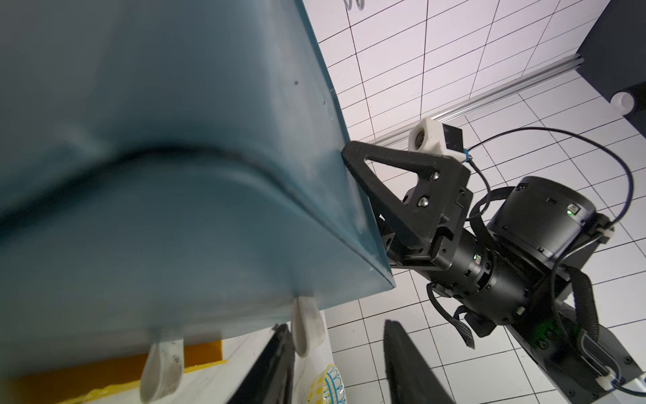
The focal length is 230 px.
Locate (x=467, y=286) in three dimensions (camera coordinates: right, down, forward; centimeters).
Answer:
(10.6, 6.1, 17.7)

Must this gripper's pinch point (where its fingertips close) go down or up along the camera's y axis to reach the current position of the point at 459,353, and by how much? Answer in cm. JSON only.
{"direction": "down", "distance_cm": 30.3}

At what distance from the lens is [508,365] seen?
527 millimetres

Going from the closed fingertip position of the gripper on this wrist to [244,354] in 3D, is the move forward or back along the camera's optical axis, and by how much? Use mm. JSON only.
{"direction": "back", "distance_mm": 22}

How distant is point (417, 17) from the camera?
47.6cm

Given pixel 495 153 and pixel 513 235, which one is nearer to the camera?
pixel 513 235

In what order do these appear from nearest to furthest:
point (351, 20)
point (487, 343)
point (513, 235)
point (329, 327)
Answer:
1. point (513, 235)
2. point (351, 20)
3. point (487, 343)
4. point (329, 327)

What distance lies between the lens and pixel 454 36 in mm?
540

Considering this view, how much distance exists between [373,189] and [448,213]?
0.169ft

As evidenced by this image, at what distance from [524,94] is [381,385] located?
93.5 cm

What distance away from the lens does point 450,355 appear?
56.8 centimetres

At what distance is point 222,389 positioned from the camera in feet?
0.200

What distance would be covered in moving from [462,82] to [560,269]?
0.676 m

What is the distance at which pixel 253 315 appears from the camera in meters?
0.133

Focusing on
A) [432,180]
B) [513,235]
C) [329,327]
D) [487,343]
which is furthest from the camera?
[329,327]

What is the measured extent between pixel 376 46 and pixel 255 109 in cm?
57.6

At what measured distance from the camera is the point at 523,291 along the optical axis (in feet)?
0.568

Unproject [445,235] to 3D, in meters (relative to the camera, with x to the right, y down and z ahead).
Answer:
(0.077, 0.021, 0.153)

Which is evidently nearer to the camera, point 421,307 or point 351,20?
point 351,20

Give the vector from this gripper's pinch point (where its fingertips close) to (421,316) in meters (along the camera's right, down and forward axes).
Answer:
(0.245, 0.242, 0.521)

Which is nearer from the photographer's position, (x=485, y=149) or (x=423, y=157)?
(x=423, y=157)

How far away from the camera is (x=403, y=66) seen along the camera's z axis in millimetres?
575

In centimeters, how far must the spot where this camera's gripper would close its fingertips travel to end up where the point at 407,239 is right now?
7.6

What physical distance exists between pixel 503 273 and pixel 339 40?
493 millimetres

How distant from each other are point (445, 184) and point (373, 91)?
0.545 meters

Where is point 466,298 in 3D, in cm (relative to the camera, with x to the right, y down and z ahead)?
(10.9, 7.2, 18.2)

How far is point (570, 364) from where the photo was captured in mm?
161
